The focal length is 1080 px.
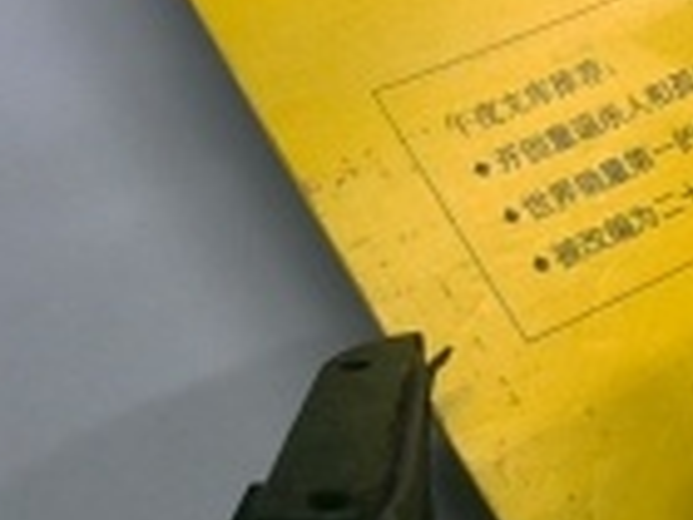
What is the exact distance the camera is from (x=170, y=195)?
13.4cm

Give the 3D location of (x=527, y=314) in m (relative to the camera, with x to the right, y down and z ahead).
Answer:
(0.018, 0.005, 0.105)

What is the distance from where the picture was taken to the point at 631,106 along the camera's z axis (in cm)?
11.6

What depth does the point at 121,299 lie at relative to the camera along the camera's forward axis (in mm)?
125

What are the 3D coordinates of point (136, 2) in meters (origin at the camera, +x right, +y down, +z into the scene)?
(-0.027, -0.033, 0.150)

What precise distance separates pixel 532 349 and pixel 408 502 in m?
0.030

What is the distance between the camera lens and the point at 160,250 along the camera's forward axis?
0.424 feet

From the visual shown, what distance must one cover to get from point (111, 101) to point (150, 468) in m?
0.049

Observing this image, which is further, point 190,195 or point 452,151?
point 190,195

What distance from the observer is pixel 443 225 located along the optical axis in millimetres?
108

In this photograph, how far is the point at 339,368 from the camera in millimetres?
92

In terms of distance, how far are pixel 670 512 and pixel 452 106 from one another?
0.155 ft

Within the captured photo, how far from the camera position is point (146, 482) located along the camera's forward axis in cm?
11.3

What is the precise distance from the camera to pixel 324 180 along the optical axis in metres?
0.109

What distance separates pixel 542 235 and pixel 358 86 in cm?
2.4

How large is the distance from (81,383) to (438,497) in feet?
0.135

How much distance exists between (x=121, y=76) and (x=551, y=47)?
0.183ft

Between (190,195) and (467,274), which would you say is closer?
(467,274)

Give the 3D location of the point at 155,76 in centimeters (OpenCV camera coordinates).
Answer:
(-2.3, -2.3, 14.3)

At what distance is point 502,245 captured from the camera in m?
0.108
